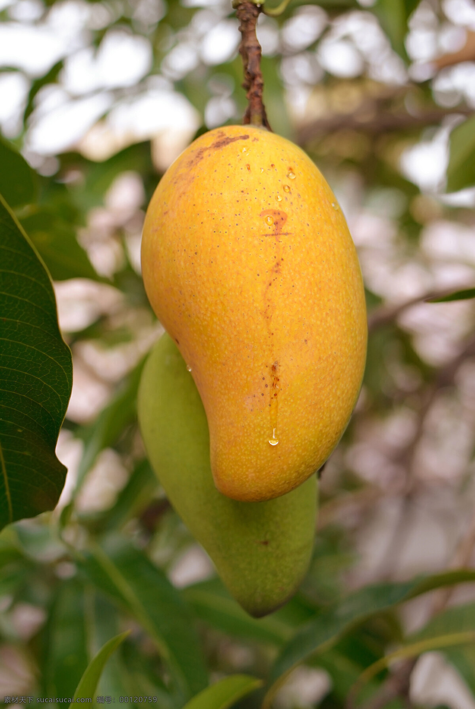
Query: What's the camera's distance to the ripe yellow mango at 258,304? [cm]
Result: about 26.6 cm
Query: At what distance from the camera does the green mango at 208,512 appear? [cm]
Result: about 31.5 cm
Query: Let me know the depth of pixel 252,571. [cm]
Result: about 31.4 cm
Query: Which of pixel 159,445 and pixel 315,381 is at the front, depth-wise?
Result: pixel 315,381
Query: What's the distance from my viewpoint to pixel 251,559? [cm]
Result: about 31.3 cm
Query: how far the ripe yellow mango at 258,304 from the green mango at 208,512
[cm]
Result: about 8.9 cm
